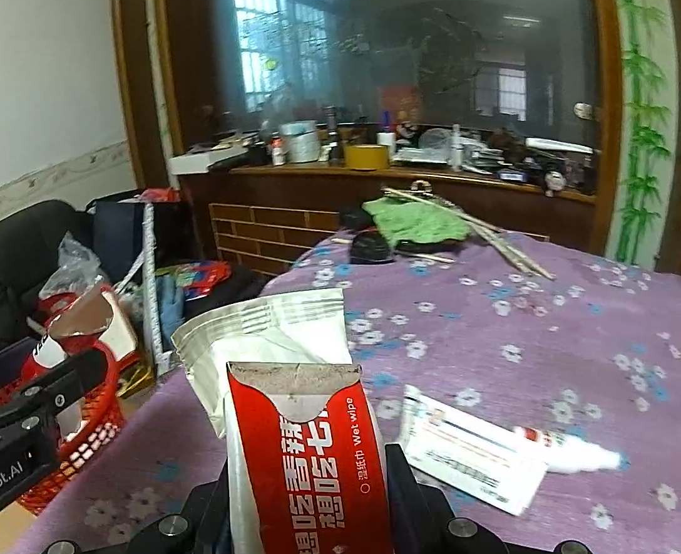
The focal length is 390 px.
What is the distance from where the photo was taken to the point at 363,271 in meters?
0.543

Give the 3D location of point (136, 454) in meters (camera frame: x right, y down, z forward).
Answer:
(-0.167, 0.138, 0.255)

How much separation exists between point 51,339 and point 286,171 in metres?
0.885

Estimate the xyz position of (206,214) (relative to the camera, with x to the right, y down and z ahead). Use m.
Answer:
(-0.436, -0.221, 1.217)

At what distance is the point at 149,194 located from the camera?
1150 millimetres

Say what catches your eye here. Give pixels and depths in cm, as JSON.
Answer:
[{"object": "basket", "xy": [95, 422], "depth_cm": 25.6}, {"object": "flat white box", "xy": [471, 454], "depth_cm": 23.1}, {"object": "small white tube", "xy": [570, 450], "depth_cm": 22.1}]

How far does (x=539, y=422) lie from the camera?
0.283m

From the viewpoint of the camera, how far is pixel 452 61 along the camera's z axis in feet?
2.798

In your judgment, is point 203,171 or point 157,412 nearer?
point 157,412

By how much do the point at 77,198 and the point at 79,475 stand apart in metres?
1.430

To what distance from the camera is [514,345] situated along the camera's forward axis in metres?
0.378

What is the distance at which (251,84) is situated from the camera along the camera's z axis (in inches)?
45.05

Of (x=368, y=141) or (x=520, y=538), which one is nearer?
(x=520, y=538)

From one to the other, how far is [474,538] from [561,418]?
0.933 feet

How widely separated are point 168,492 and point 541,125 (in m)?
1.032

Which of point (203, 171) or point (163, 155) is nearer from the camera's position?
point (203, 171)

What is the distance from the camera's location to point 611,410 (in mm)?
287

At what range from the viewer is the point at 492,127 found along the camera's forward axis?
2.893ft
